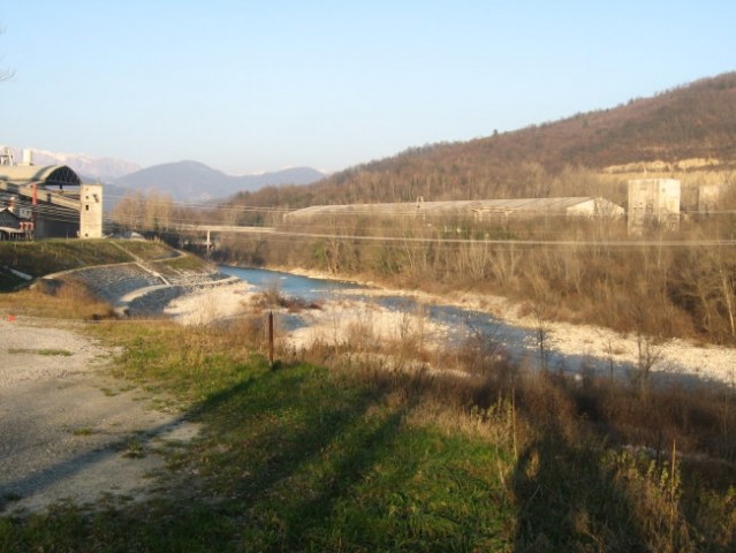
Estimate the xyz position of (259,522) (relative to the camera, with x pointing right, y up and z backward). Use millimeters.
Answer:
(-890, -2022, -5805)

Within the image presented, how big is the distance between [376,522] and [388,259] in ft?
178

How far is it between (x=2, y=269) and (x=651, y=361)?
2679 cm

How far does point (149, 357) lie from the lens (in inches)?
543

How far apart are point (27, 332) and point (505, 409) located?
1187 centimetres

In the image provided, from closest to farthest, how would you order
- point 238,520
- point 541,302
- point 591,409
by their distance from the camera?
point 238,520
point 591,409
point 541,302

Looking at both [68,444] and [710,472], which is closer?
[68,444]

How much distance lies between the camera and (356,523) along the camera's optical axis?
5.84 metres

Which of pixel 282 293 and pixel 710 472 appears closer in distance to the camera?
pixel 710 472

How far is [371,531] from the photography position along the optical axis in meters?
5.74

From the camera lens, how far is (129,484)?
6703 millimetres

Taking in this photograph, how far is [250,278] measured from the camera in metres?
67.9

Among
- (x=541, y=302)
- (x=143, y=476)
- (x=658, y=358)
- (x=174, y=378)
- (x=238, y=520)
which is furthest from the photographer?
(x=541, y=302)

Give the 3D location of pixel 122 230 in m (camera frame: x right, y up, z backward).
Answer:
(-25.42, 4.71, -73.12)

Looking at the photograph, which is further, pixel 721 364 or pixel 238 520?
pixel 721 364

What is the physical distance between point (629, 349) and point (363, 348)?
16.2m

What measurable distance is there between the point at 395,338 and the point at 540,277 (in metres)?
23.8

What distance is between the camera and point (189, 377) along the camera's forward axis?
1213 cm

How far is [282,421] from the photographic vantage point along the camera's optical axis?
30.2 feet

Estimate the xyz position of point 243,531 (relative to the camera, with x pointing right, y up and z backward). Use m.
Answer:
(-0.99, -2.02, -5.59)

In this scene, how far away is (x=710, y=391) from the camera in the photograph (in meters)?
19.2

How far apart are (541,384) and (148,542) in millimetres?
12484

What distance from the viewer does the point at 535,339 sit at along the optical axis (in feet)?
101
